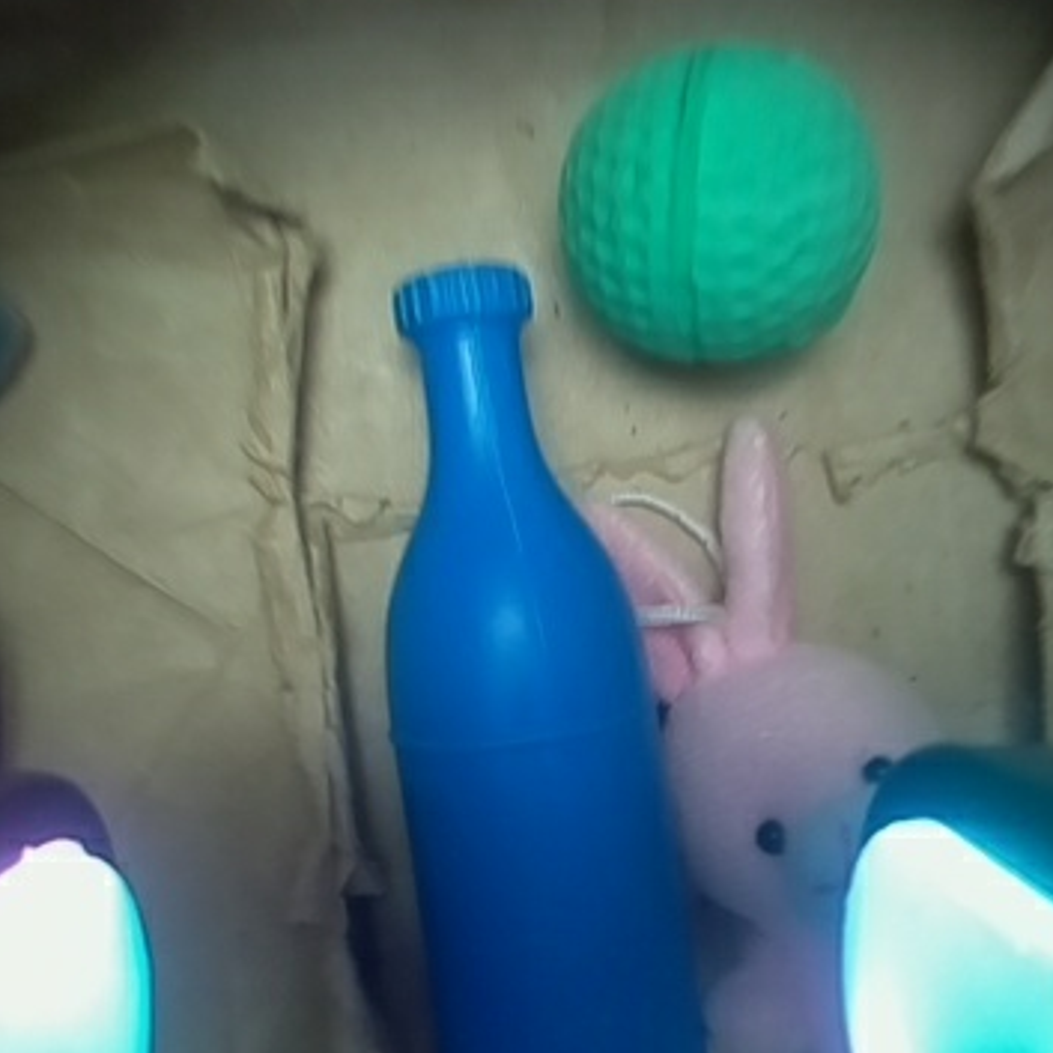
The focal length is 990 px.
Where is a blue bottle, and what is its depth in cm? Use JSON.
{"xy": [574, 1048], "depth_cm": 11.3}
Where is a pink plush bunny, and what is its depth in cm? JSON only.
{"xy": [786, 732], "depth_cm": 12.5}
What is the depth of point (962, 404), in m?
0.152
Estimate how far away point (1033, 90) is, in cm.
14.8
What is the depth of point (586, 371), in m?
0.149
